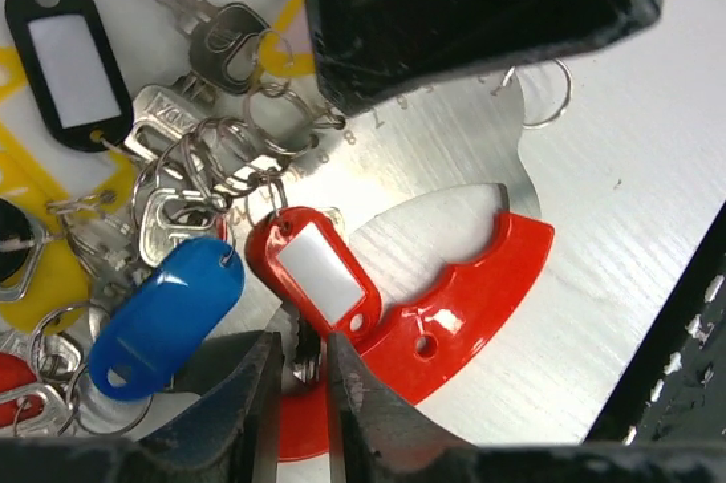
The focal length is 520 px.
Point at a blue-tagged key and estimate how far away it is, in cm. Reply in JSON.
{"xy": [163, 323], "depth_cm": 13.0}
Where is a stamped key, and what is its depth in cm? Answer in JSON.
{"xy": [217, 31], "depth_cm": 14.4}
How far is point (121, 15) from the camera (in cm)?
13.8
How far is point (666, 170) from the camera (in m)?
0.189
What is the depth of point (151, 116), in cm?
14.0
